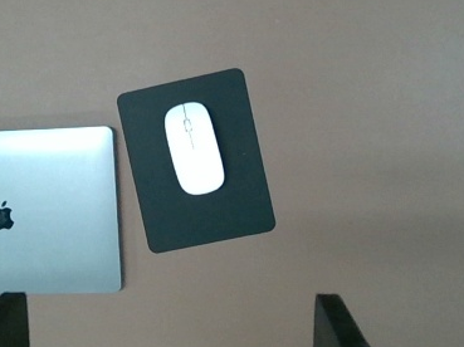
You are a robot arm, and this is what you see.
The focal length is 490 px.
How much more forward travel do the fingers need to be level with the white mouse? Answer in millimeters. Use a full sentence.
The along-axis distance from the fingertips to the white mouse works out to 441 millimetres.
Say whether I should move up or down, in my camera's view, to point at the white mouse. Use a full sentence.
To face the white mouse head-on, the arm should shift in its camera frame up.
